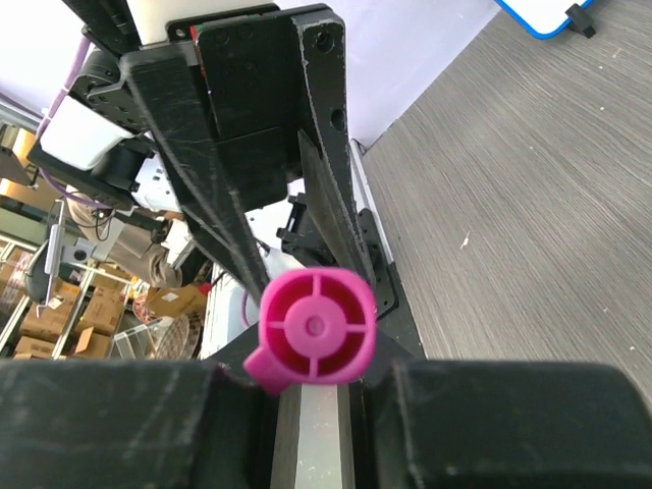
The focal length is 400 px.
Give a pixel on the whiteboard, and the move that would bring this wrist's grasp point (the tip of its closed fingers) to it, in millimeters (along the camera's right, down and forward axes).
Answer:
(550, 15), offset (257, -278, 301)

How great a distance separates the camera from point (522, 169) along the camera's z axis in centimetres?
44.0

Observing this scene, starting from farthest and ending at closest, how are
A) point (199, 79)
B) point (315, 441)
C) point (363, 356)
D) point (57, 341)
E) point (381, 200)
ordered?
point (57, 341)
point (381, 200)
point (315, 441)
point (199, 79)
point (363, 356)

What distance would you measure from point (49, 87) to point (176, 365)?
0.825m

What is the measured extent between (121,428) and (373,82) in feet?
2.458

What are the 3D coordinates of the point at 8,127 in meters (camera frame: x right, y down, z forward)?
(-0.557, -0.203, 0.689)

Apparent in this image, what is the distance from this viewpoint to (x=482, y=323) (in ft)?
1.317

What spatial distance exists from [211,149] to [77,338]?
397.7 centimetres

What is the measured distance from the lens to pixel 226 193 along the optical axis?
0.166 m

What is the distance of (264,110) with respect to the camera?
7.21 inches

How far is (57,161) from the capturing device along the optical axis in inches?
17.18

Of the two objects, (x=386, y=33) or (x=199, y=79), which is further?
(x=386, y=33)

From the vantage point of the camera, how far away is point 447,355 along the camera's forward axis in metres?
0.417

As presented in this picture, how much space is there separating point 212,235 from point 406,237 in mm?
383

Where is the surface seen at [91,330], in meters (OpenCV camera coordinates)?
(-2.024, 0.740, 3.386)

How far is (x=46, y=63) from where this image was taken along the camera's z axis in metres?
0.638

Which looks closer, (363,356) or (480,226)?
(363,356)

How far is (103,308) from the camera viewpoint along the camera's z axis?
3.604 m
